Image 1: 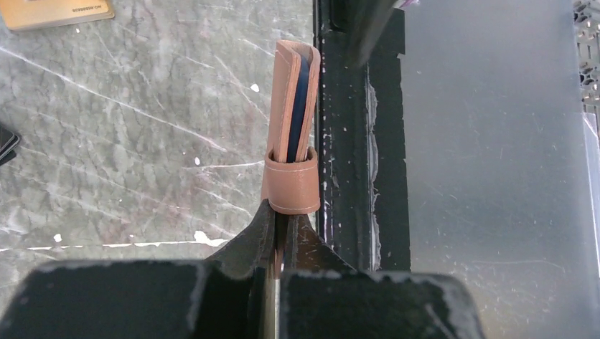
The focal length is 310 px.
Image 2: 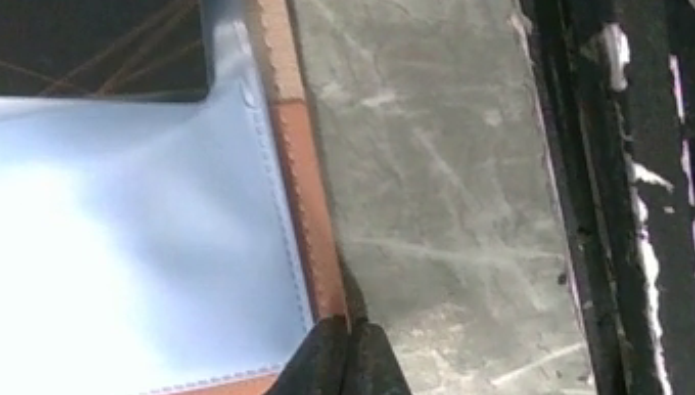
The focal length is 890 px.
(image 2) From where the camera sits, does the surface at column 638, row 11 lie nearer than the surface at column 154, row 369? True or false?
True.

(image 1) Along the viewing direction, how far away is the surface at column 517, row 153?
Approx. 0.482 metres.

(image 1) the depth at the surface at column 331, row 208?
Approx. 0.371 metres.

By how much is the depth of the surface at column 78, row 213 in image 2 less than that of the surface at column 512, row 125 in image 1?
0.342 metres.

